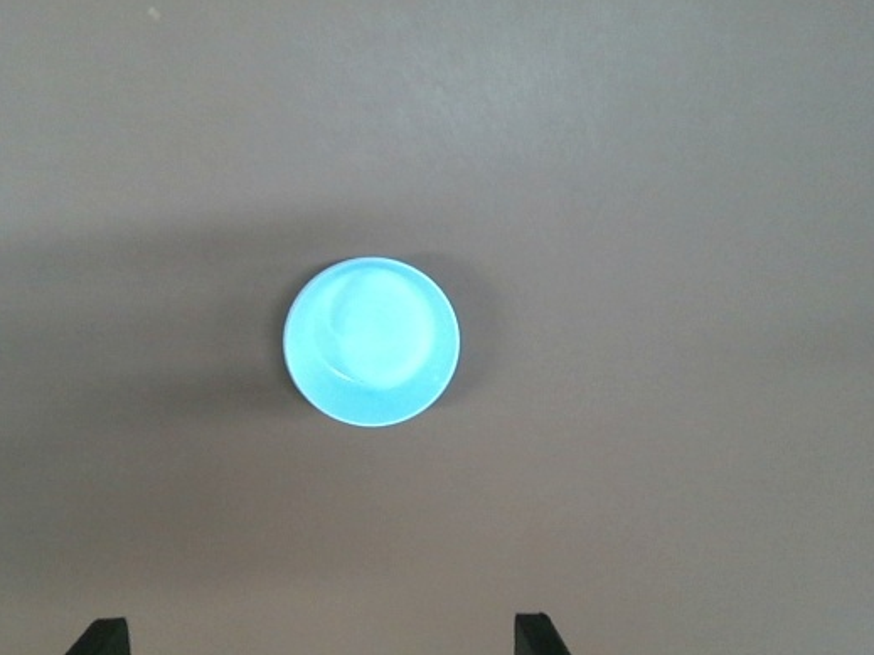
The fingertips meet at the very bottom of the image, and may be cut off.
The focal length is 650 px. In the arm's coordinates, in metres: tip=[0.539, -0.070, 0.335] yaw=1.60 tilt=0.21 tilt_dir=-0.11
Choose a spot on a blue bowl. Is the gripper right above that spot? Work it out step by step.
Blue bowl: pixel (371, 342)
Spot straight below the gripper: (360, 320)
Offset right in the picture ~ 0.009 m
Offset up in the picture ~ -0.016 m
Picture right, in the arm's axes = (cos(yaw), sin(yaw)) = (cos(1.60), sin(1.60)) = (-0.029, 1.000)
Picture up, in the arm's axes = (-sin(yaw), cos(yaw)) = (-1.000, -0.029)
Move = offset right * picture right + offset up * picture up = 0.009 * (-0.029, 1.000) + (-0.016) * (-1.000, -0.029) = (0.016, 0.009) m
Target = tip + move = (0.539, -0.070) + (0.016, 0.009) = (0.555, -0.061) m
Length of the move = sqrt(0.016**2 + 0.009**2) = 0.018 m
Lined up (within 0.02 m)? 0.018 < 0.02, so yes
